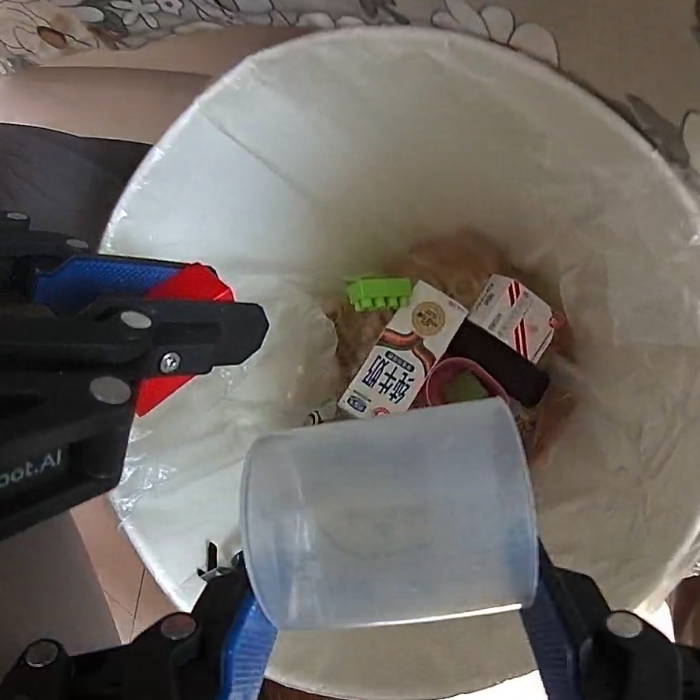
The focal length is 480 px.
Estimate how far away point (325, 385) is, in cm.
34.4
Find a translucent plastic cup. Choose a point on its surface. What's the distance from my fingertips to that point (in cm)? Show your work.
Where the fingertips would meet: pixel (403, 549), depth: about 12.9 cm
Translucent plastic cup: pixel (388, 514), depth: about 8.7 cm
Ahead = object depth - fingertip depth = 8.7 - 12.9 = -4.2 cm
Right of the fingertips: about -0.3 cm
Down from the fingertips: about -1.9 cm
Straight-line distance = sqrt(ahead^2 + right^2 + down^2) = sqrt((-4.2)^2 + (-0.3)^2 + (-1.9)^2) = 4.6 cm
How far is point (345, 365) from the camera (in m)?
0.36
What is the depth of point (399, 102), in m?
0.16
